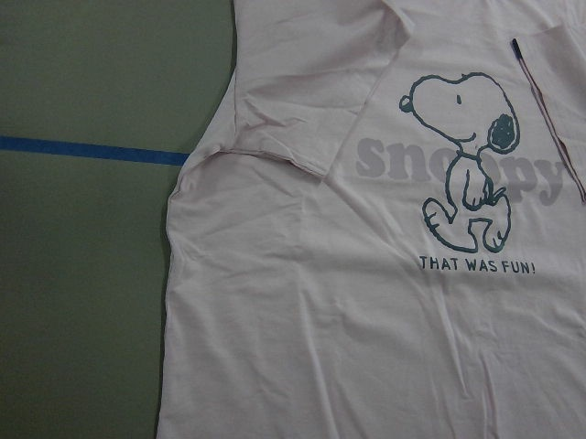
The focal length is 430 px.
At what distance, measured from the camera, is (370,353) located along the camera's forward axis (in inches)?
12.89

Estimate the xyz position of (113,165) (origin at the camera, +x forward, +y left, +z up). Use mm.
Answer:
(311, 131, 42)

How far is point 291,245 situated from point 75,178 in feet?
0.54

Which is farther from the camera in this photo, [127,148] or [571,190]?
[571,190]

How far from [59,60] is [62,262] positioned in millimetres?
152

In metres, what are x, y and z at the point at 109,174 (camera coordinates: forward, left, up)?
(0.309, 0.134, 0.035)

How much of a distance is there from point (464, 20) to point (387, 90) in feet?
0.39

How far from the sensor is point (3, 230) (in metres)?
0.29

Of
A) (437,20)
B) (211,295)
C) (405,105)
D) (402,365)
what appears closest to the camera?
(211,295)

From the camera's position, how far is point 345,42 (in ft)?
1.23

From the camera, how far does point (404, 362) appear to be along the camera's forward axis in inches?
13.05

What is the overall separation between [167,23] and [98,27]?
0.05 metres

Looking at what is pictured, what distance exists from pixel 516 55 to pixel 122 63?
1.192ft

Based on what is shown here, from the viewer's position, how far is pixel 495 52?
0.41m

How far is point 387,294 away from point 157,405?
0.614 feet

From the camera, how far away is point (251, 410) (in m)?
0.30

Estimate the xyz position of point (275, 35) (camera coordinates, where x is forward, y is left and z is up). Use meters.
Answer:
(0.360, 0.015, 0.158)

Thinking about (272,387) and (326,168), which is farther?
(326,168)

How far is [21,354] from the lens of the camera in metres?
0.28

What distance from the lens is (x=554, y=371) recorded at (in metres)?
0.36

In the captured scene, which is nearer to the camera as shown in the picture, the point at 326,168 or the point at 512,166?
the point at 326,168

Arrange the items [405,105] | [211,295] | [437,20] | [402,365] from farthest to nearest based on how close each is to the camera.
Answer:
[437,20] → [405,105] → [402,365] → [211,295]

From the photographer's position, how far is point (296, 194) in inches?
13.21
